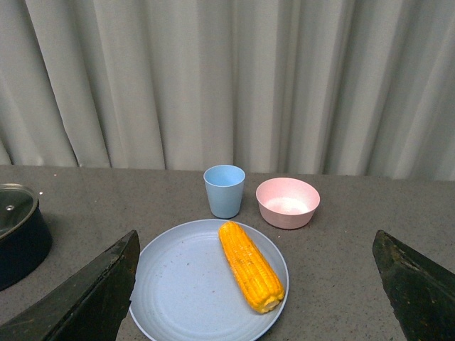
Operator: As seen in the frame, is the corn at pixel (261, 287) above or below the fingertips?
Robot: below
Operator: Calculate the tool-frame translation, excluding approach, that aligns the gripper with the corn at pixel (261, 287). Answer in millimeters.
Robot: right by 34, down by 235
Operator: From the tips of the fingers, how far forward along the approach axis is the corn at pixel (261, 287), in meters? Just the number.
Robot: 0.163
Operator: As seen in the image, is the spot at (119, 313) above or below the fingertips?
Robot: below
